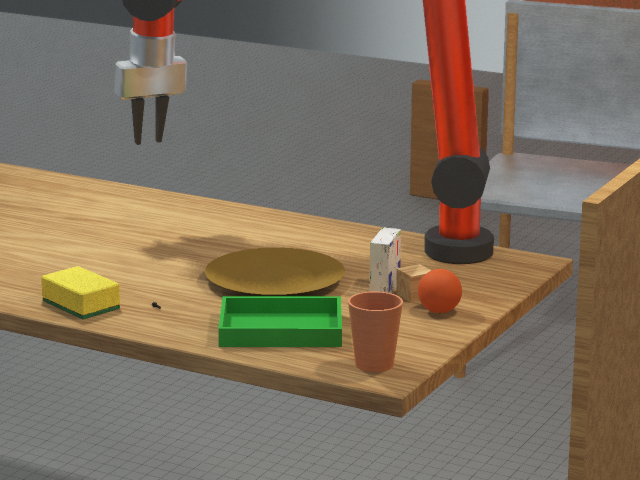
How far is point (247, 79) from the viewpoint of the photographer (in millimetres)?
7251

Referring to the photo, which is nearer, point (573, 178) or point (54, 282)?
point (54, 282)

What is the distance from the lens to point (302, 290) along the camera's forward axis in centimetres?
276.3

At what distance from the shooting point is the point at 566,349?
453.7 cm

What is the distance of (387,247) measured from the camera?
2.736m

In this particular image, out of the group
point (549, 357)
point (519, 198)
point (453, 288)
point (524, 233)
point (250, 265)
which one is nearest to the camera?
point (453, 288)

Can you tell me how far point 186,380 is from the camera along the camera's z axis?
14.241 ft

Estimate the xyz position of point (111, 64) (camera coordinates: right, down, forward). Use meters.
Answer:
(-0.867, -0.730, 7.492)

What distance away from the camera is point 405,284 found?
108.52 inches

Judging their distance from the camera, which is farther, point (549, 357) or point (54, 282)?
point (549, 357)

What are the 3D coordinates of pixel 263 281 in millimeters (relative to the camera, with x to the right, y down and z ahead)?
(-89, 65, 2826)

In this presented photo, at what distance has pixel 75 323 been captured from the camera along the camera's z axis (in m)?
2.663

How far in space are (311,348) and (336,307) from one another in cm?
13.7

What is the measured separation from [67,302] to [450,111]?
67.7cm

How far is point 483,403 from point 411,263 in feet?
4.470

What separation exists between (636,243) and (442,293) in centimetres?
40.2

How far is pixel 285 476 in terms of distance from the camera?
385.0cm
